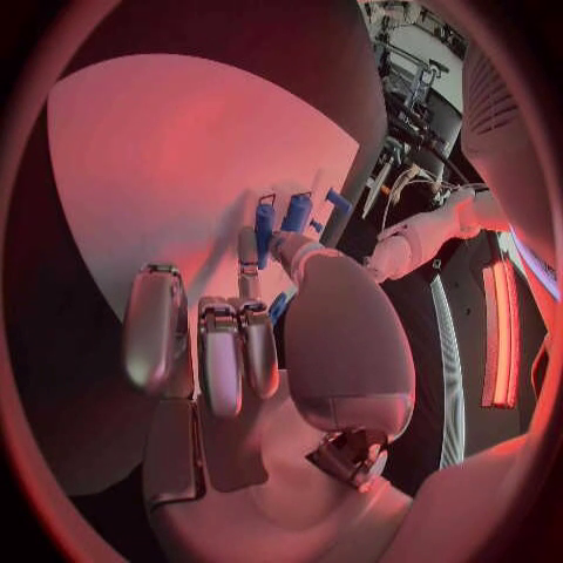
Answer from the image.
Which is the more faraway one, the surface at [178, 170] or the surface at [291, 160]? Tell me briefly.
The surface at [291, 160] is further away.

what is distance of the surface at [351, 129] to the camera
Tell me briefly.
Depth: 19 cm.

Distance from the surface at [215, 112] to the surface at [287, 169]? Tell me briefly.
My estimate is 9 cm.

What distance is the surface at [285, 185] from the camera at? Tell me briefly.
15 cm.

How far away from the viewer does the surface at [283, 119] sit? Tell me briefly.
It's 10 cm away.

